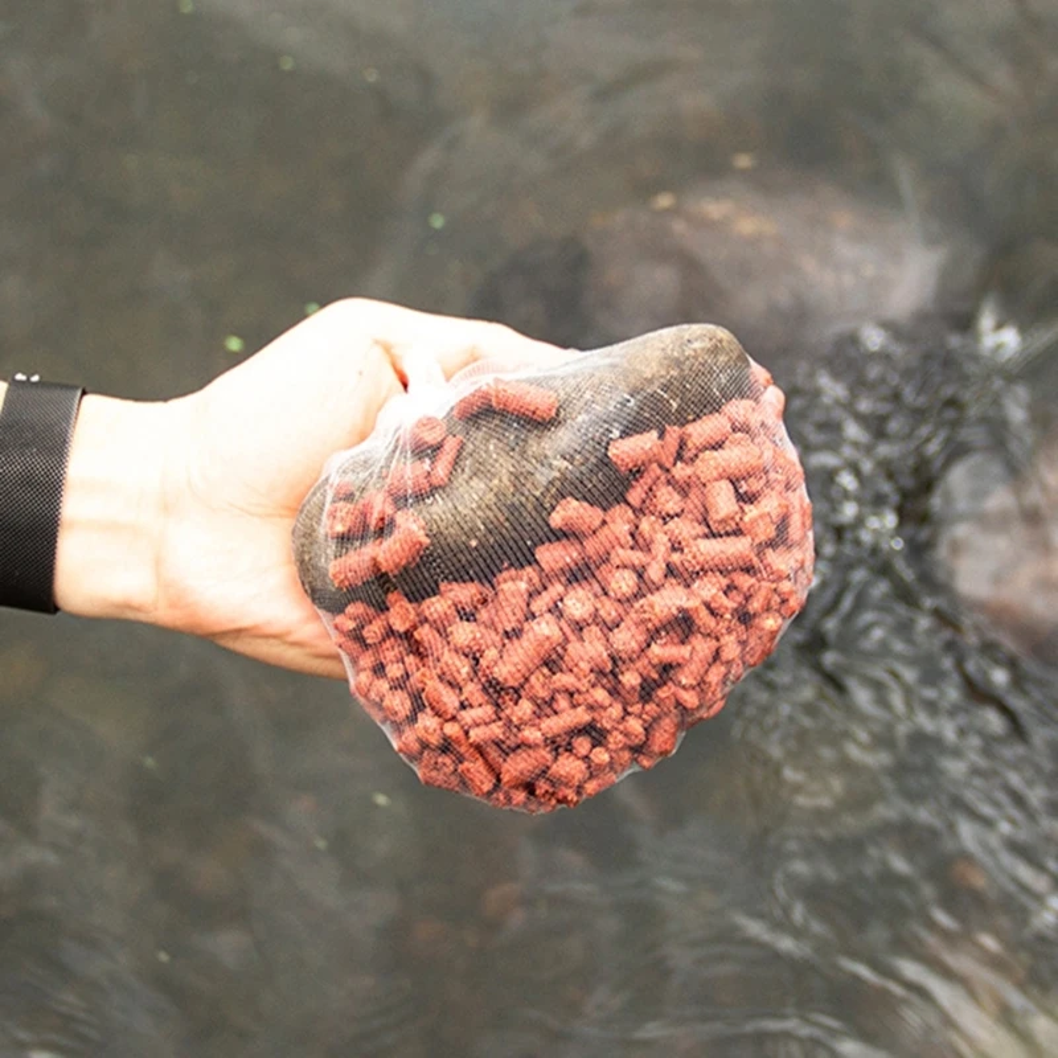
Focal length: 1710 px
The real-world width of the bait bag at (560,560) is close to 5.3 inches.
